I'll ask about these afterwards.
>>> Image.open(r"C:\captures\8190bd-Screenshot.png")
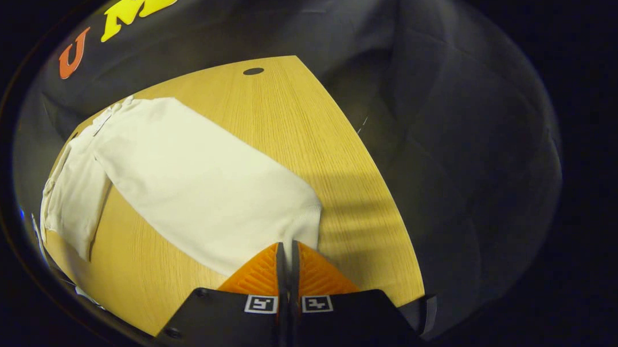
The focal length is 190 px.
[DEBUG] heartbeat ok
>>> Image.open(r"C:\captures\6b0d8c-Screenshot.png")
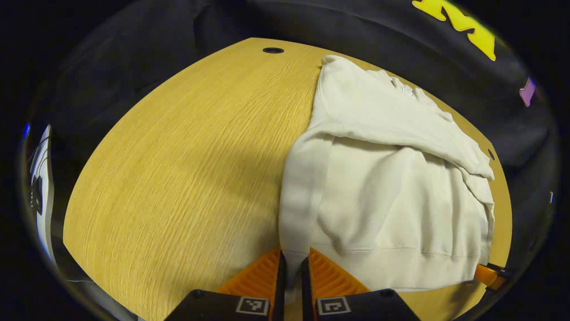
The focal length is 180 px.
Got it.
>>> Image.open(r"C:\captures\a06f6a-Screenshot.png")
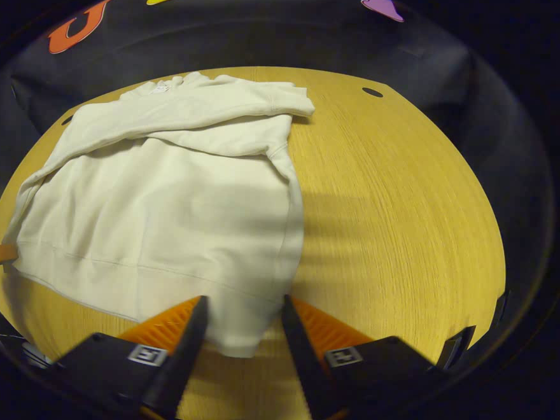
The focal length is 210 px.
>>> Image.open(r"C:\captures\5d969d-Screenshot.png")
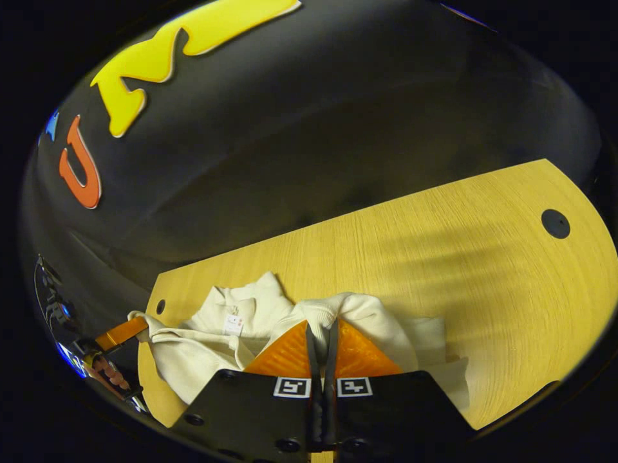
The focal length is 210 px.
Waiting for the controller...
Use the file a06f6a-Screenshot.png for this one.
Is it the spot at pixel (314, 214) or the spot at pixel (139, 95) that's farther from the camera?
The spot at pixel (139, 95).
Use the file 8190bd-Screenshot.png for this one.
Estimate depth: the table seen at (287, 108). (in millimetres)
270 millimetres.
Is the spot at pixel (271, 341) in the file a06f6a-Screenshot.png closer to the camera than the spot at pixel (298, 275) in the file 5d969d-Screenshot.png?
Yes.
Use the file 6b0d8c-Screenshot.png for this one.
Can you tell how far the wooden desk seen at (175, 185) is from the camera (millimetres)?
150 millimetres.
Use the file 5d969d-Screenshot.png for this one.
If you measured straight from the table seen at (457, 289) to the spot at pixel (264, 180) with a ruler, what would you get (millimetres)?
304 millimetres.
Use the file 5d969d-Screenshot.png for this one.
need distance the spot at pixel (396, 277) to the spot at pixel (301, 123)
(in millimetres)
243 millimetres.
